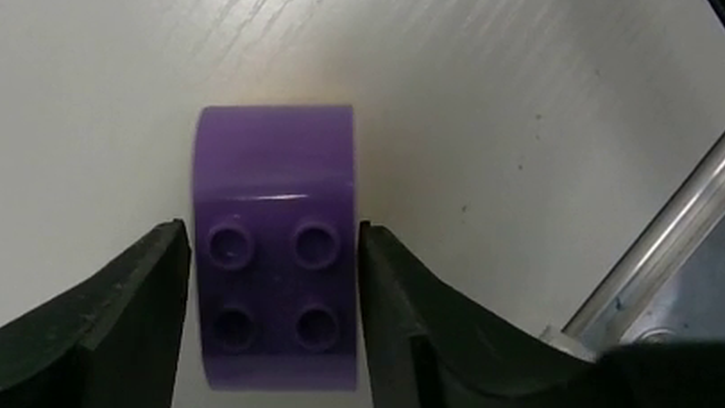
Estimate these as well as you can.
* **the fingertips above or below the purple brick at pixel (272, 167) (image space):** Below
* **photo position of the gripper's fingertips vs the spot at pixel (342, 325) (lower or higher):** Higher
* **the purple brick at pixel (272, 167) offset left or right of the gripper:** Right 0.1 cm
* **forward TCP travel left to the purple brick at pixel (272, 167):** 0.5 cm
